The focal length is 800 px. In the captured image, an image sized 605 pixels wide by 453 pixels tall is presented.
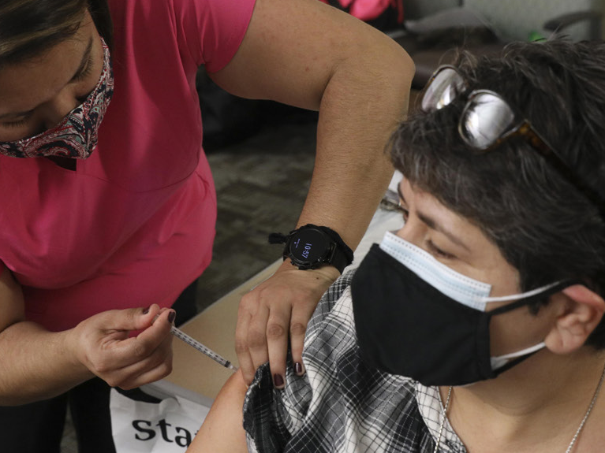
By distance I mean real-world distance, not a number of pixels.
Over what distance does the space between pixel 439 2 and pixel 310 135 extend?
3.29ft

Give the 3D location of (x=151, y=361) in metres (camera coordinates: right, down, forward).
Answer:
(-0.20, 0.18, 1.03)

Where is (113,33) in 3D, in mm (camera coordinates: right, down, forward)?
(-256, -262, 1061)

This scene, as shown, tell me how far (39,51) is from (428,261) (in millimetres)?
488

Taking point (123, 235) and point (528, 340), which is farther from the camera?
point (123, 235)

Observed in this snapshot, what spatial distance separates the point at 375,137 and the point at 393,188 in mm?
512

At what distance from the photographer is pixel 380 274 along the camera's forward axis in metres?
0.91

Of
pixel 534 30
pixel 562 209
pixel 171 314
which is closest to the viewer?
pixel 562 209

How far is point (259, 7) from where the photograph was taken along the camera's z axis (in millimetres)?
1166

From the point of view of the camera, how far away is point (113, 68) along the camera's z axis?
110 centimetres

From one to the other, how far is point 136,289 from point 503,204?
2.34 feet

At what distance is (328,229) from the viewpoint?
1157mm

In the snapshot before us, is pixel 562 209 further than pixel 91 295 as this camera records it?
No

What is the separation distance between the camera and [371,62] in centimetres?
122

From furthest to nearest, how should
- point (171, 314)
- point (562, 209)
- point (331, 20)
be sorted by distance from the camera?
1. point (331, 20)
2. point (171, 314)
3. point (562, 209)

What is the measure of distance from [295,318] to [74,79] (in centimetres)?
41

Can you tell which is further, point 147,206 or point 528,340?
point 147,206

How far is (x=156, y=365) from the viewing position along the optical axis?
1047 millimetres

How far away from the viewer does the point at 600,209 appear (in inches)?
31.0

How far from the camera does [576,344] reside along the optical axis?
0.87 metres

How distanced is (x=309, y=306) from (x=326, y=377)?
3.8 inches

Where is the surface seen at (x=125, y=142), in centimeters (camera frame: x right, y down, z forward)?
(-26, -12, 115)

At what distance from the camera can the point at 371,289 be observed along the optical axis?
92cm
